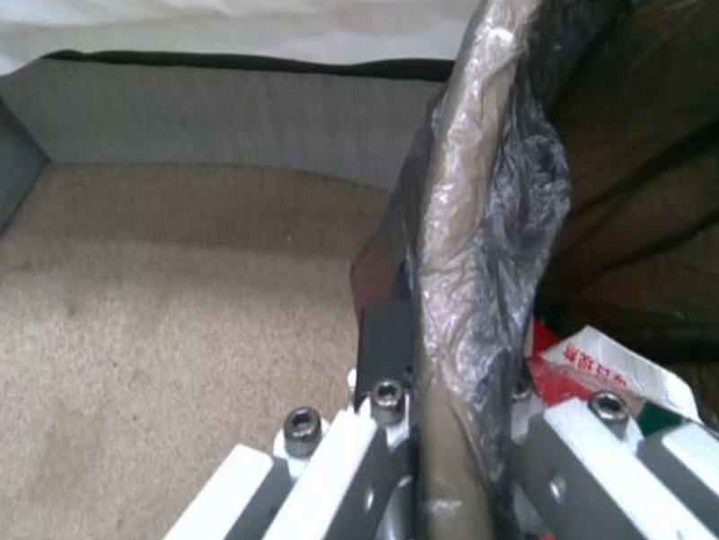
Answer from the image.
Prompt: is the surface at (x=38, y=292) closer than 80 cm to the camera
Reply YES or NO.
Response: YES

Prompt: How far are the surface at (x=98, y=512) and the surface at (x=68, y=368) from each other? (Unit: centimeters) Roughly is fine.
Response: Roughly 13 cm in a straight line.

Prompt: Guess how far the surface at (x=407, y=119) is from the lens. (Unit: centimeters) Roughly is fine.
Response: Roughly 51 cm from the viewpoint.

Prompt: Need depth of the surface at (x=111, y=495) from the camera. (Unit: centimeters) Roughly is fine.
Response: Around 44 cm.

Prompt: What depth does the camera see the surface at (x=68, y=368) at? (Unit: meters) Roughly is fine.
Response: About 0.50 m.

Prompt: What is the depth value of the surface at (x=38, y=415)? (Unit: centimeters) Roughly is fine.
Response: The camera is 48 cm from the surface at (x=38, y=415).

